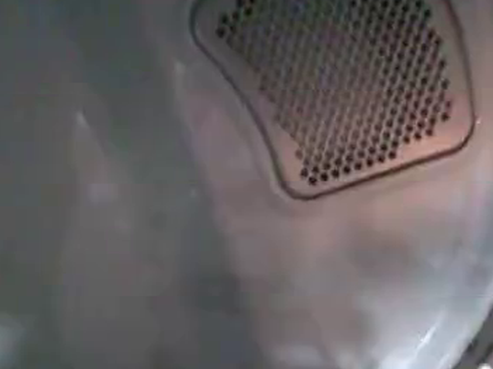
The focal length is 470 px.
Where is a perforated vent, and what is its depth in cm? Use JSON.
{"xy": [339, 79], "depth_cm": 34.5}
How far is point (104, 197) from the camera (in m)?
0.368
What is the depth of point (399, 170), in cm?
36.3
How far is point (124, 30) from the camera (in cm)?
33.6
